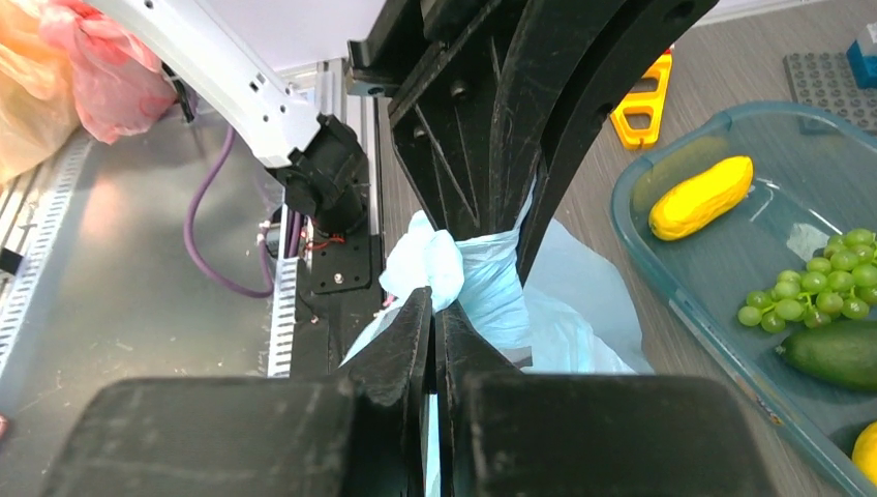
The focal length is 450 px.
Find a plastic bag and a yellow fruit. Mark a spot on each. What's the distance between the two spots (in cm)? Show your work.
Plastic bag: pixel (123, 92), depth: about 63.9 cm
Yellow fruit: pixel (707, 194), depth: about 44.5 cm
Difference across the image: about 74.6 cm
Depth difference = 63.9 - 44.5 = 19.4 cm
Distance = sqrt(difference across the image^2 + depth difference^2) = sqrt(74.6^2 + 19.4^2) = 77.1 cm
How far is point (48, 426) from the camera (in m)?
0.485
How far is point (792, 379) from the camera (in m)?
0.393
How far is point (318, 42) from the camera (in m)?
0.689
